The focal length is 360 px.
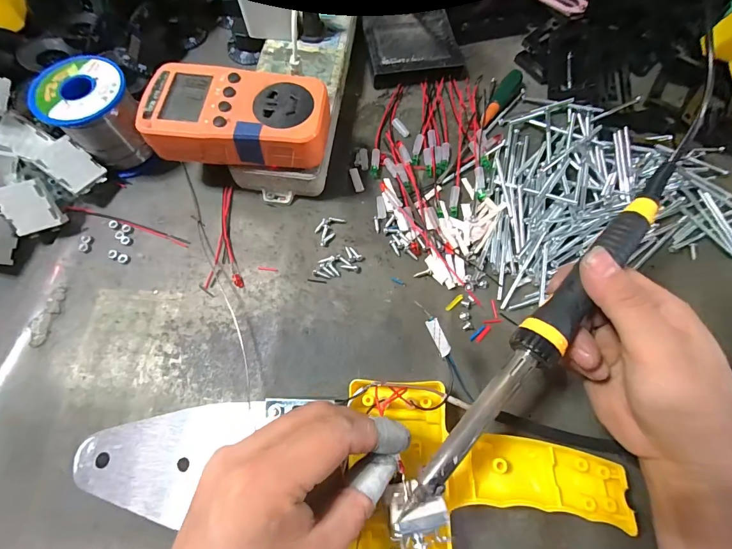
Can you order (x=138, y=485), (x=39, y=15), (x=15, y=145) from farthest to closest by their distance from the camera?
(x=39, y=15) > (x=15, y=145) > (x=138, y=485)

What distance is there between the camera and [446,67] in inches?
13.39

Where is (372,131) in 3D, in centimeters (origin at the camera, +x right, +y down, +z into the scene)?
(0.6, -13.1, 32.4)

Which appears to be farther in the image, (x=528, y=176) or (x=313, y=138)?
(x=528, y=176)

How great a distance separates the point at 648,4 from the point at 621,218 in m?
0.318

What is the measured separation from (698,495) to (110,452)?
316 mm

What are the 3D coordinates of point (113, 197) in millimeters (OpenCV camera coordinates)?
(-211, -64, 297)

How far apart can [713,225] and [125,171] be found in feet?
1.611

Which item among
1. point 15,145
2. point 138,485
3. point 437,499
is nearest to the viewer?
point 437,499

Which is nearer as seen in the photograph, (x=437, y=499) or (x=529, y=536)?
(x=437, y=499)

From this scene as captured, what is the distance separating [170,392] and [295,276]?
11.5cm

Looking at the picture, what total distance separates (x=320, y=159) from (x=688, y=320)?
239 mm

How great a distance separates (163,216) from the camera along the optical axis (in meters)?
0.291

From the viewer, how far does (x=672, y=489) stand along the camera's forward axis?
0.586ft

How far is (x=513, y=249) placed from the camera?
0.922 ft

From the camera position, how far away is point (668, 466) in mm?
177

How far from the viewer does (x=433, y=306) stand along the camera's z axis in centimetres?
26.8

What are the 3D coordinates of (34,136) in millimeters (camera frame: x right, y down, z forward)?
(-261, -108, 281)

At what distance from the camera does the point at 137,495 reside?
20.4cm

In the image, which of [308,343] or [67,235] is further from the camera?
[67,235]

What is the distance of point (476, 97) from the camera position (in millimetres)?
338

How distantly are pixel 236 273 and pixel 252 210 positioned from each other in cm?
5.5

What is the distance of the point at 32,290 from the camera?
10.38 inches
